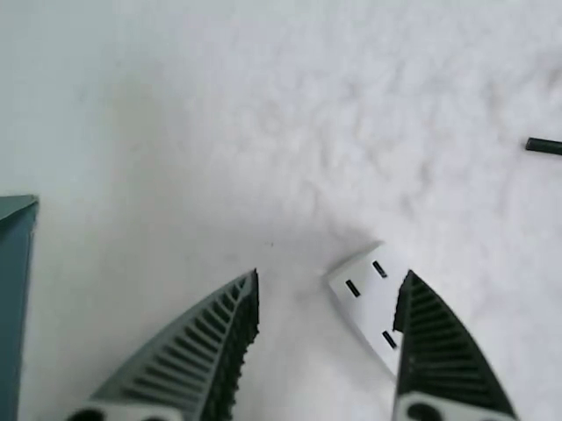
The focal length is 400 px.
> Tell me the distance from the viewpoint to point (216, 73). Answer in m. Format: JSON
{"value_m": 0.197}
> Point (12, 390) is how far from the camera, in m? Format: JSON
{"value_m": 0.183}
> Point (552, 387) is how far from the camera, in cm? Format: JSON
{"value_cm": 14.5}
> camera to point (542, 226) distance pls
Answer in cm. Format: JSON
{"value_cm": 15.6}
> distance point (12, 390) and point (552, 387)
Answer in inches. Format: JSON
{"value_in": 9.0}
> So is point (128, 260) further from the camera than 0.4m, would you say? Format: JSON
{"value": false}
